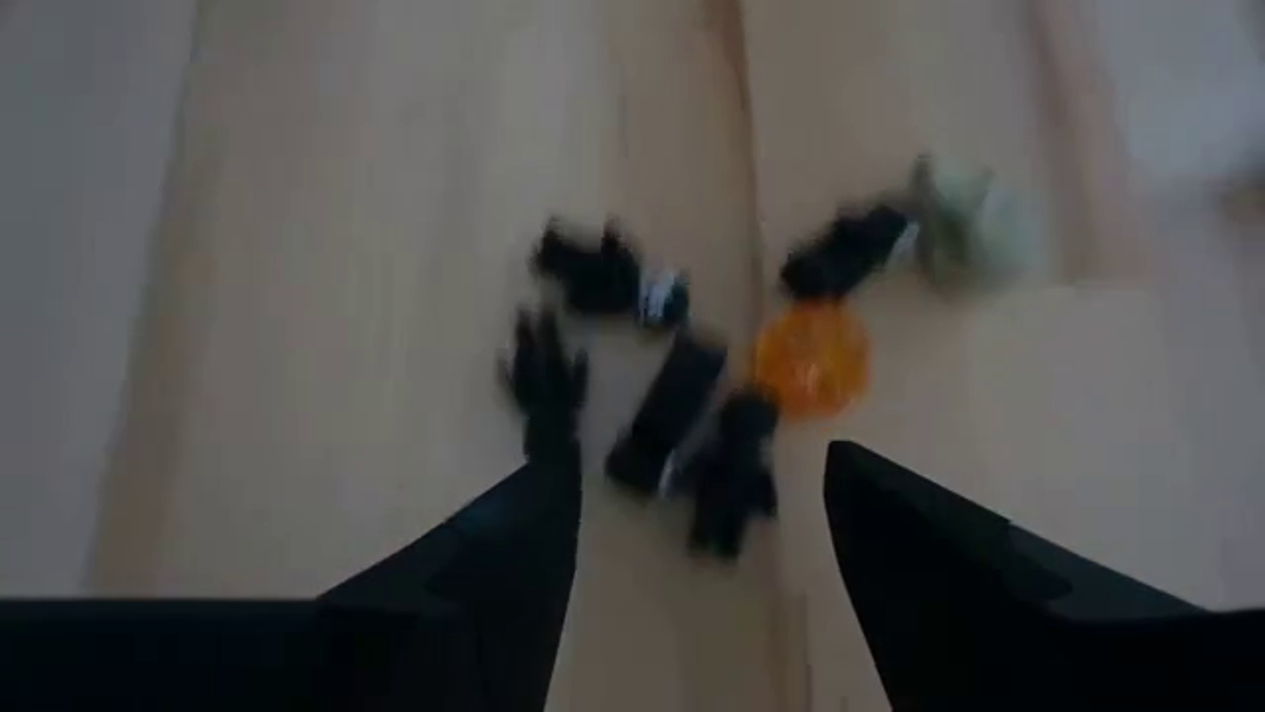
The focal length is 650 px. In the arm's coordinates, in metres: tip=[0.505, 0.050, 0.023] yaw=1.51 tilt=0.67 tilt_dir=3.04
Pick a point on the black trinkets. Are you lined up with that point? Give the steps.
Black trinkets: pixel (682, 404)
Going straight down, the gripper lands at: (686, 483)
Offset right in the picture ~ -0.001 m
Offset up in the picture ~ 0.015 m
Picture right, in the arm's axes = (cos(yaw), sin(yaw)) = (cos(1.51), sin(1.51)) = (0.061, 0.998)
Picture up, in the arm's axes = (-sin(yaw), cos(yaw)) = (-0.998, 0.061)
Move = offset right * picture right + offset up * picture up = -0.001 * (0.061, 0.998) + 0.015 * (-0.998, 0.061) = (-0.015, 0.000) m
Goal = tip + move = (0.505, 0.050) + (-0.015, 0.000) = (0.490, 0.050) m
Length of the move = sqrt((-0.015)**2 + 0.000**2) = 0.015 m
Lined up (within 0.02 m)? 0.015 < 0.02, so yes
